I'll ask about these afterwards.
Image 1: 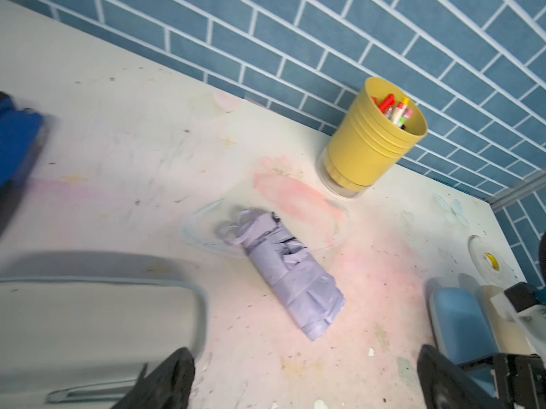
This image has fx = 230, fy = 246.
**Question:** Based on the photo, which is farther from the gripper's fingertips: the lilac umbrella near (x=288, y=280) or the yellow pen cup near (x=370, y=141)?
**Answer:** yellow pen cup

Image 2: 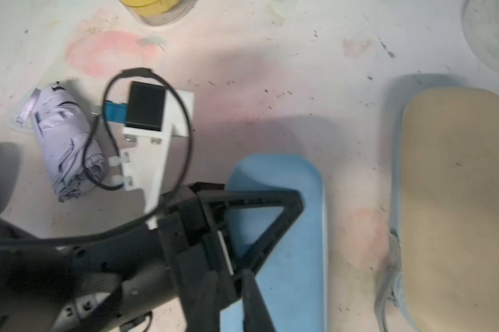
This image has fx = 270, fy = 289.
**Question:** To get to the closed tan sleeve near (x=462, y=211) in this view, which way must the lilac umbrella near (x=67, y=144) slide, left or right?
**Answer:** right

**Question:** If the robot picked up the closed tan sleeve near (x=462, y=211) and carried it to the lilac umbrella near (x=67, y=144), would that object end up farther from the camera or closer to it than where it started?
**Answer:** farther

